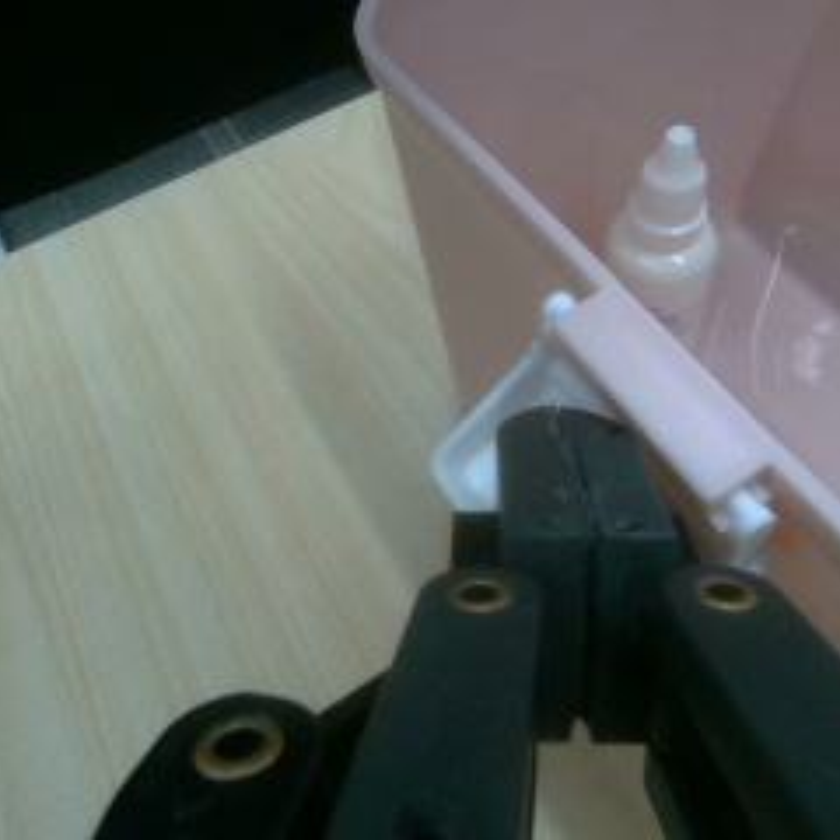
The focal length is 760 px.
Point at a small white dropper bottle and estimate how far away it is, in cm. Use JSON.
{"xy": [663, 236], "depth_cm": 19.7}
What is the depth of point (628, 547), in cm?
7.2
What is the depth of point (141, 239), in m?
0.30
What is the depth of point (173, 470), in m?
0.24
